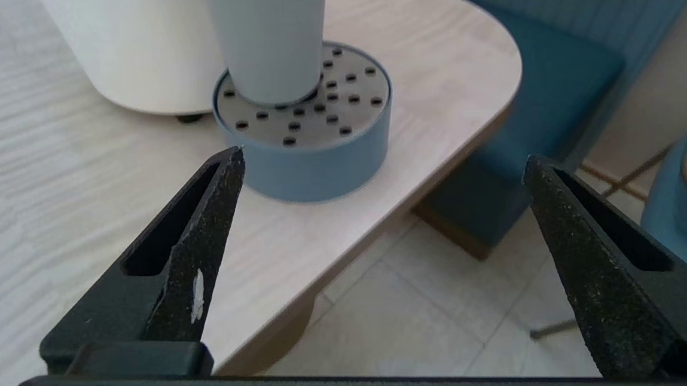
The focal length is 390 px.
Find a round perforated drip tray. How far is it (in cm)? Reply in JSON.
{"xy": [317, 123], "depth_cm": 25.1}
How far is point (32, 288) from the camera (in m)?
0.229
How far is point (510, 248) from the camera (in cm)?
106.8
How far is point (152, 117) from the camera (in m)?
0.329
